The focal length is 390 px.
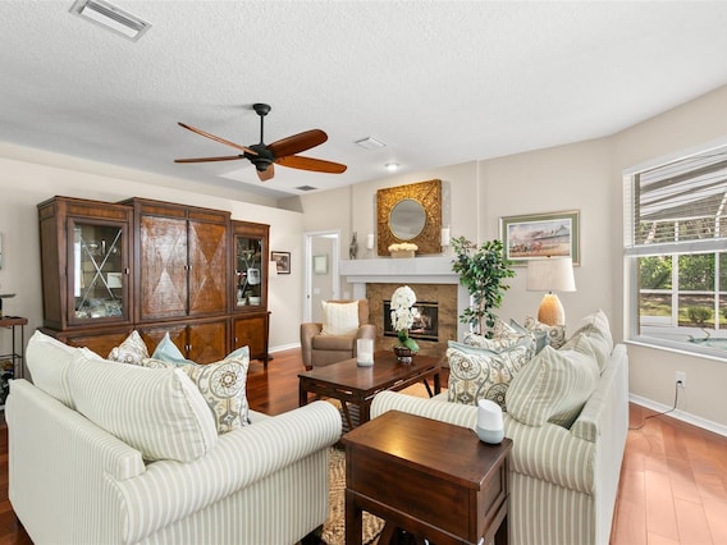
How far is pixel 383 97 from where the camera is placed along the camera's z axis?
3.09 metres

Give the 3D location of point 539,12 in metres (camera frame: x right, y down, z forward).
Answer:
(0.94, -1.40, 2.12)

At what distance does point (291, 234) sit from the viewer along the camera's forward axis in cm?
650

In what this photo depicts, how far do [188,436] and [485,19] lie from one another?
8.14 ft

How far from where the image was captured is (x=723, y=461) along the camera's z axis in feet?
8.78

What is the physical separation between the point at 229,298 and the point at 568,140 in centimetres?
431

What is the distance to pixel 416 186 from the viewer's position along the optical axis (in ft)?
17.5

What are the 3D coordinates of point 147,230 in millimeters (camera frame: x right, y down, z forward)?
(-2336, -450, 4092)

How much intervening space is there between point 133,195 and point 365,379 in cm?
378

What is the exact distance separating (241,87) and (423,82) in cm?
134

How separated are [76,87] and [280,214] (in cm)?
367

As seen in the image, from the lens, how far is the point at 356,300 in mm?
5680

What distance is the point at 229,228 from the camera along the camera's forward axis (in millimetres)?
4917

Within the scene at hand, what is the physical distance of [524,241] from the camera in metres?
4.62

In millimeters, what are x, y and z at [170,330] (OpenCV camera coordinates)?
(-2163, 653, 4252)

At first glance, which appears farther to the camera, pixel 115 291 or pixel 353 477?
pixel 115 291

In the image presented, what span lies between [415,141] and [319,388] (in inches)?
107

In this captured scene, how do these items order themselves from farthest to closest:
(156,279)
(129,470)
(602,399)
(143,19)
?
(156,279)
(143,19)
(602,399)
(129,470)

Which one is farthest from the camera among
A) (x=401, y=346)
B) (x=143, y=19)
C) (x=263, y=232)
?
(x=263, y=232)

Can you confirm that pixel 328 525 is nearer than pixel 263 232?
Yes

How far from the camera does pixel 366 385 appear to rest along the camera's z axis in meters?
2.66

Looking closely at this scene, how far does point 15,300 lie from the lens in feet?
12.0
